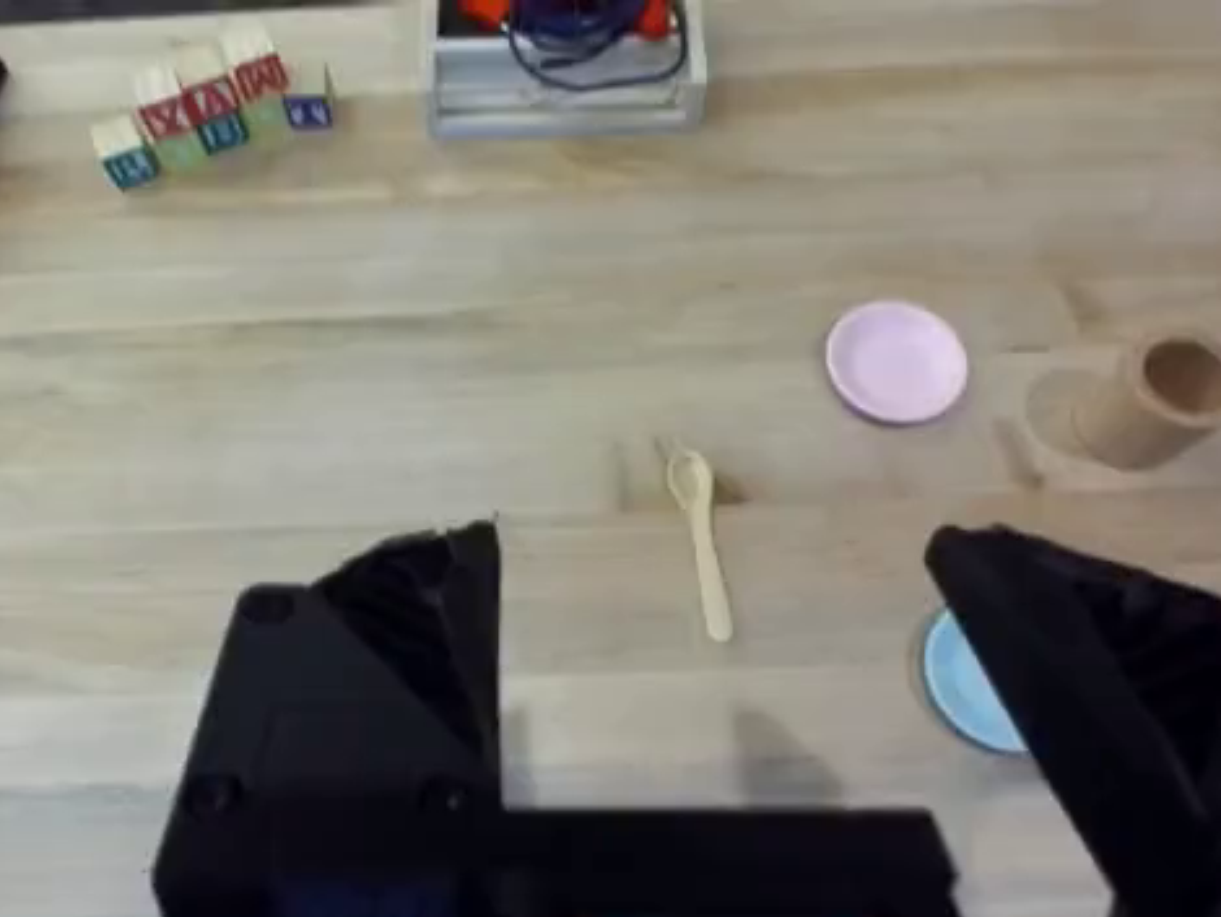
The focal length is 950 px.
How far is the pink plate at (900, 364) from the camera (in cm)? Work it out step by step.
Physical size ~ 8.0 cm
Opposite edges: (827, 362), (967, 362)
Apparent size = 967 - 827 = 140 px
Depth = focal length * physical size / apparent size = 950 * 8.0 / 140 = 54.3 cm
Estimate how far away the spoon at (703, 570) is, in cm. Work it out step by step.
Physical size ~ 11.1 cm
Opposite edges: (685, 448), (714, 641)
Apparent size = sqrt((714 - 685)**2 + (641 - 448)**2) = 195 px
Depth = focal length * physical size / apparent size = 950 * 11.1 / 195 = 54.1 cm
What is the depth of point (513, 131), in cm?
63.7
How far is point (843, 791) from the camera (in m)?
0.473
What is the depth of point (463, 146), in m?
0.639
